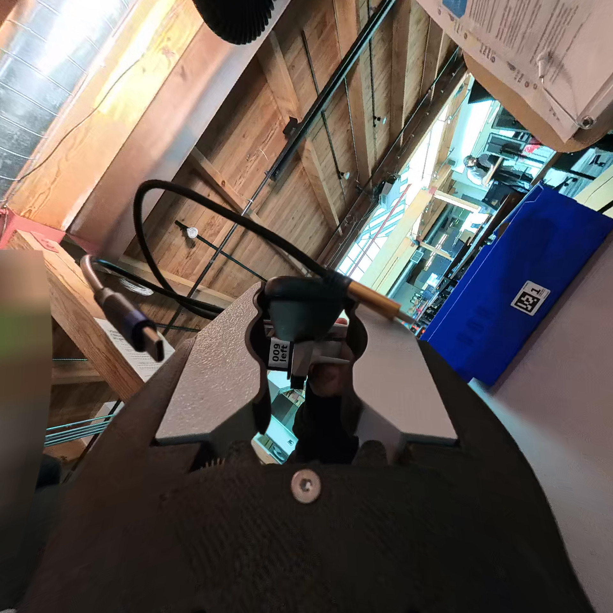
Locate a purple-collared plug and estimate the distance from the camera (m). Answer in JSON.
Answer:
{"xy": [142, 328], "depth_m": 0.106}

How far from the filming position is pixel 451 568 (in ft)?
0.132

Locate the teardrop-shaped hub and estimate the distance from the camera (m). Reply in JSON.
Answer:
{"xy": [303, 308], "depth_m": 0.130}

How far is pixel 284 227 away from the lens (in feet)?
14.942

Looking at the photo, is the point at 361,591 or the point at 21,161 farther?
the point at 21,161

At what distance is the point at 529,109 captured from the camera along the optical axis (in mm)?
328

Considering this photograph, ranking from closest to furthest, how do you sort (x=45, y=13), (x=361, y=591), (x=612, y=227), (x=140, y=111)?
(x=361, y=591), (x=612, y=227), (x=45, y=13), (x=140, y=111)

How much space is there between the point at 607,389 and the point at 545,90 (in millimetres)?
330

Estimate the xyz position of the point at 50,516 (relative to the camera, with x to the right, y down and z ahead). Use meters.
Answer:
(-0.250, 0.205, 0.252)

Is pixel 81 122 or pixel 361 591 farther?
pixel 81 122

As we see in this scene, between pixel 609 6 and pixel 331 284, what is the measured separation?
354 mm

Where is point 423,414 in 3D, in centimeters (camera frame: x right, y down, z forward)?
(3.0, 2.8, 6.7)

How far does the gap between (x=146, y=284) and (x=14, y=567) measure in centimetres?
30.2

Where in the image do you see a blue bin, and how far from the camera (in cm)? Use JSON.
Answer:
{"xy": [517, 291], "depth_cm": 35.7}

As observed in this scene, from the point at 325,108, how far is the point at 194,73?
262.2 cm

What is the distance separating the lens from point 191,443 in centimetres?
6.1

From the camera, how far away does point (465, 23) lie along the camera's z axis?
34.5 cm

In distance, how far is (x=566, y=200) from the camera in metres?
0.340

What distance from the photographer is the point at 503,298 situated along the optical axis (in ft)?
1.186

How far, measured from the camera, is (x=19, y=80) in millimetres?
1078
